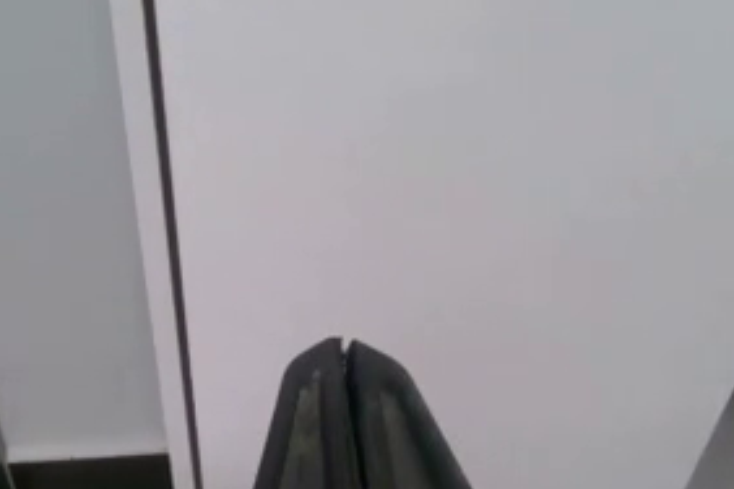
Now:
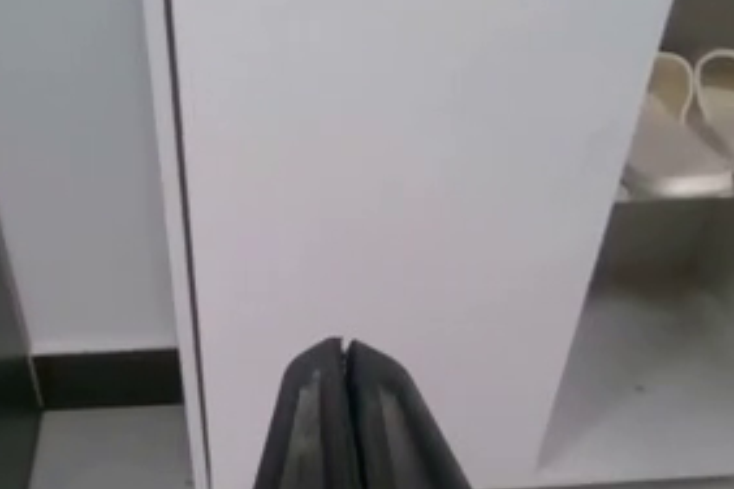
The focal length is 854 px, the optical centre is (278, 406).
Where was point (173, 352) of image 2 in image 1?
[165, 460]
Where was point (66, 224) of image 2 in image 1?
[46, 322]
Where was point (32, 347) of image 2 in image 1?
[8, 453]
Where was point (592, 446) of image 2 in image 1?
out of view
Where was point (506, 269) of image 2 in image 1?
[598, 443]
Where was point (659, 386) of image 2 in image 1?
out of view
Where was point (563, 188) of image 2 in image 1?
[681, 355]
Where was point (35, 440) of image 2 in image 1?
out of view
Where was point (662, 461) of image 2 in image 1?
out of view
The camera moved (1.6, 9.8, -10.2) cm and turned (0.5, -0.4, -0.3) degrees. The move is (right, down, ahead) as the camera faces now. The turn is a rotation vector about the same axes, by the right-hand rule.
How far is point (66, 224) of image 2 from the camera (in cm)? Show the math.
Match in image 1: (46, 322)
Lens distortion: small
Without the rotation = (46, 322) rotated by (-0.5, 0.4, 0.3) degrees = (53, 328)
Shift in y = 328 - 224 = 104 px
Pixels from centre = 328 - 406 = -78 px
Depth = (focal length * move down - pixels from centre * move ahead) / shift = (854 * 9.8 - (-78) * (-10.2)) / 104 = (8369.2 - 795.6) / 104 = 7573.6 / 104 = 72.8 cm
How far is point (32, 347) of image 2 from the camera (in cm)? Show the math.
Match in image 1: (8, 453)
Lens distortion: small
Without the rotation = (8, 453) rotated by (-0.5, 0.4, 0.3) degrees = (14, 459)
Shift in y = 459 - 347 = 112 px
Pixels from centre = 459 - 406 = 53 px
Depth = (focal length * move down - pixels from centre * move ahead) / shift = (854 * 9.8 - 53 * (-10.2)) / 112 = (8369.2 - (-540.6)) / 112 = 8909.8 / 112 = 79.6 cm
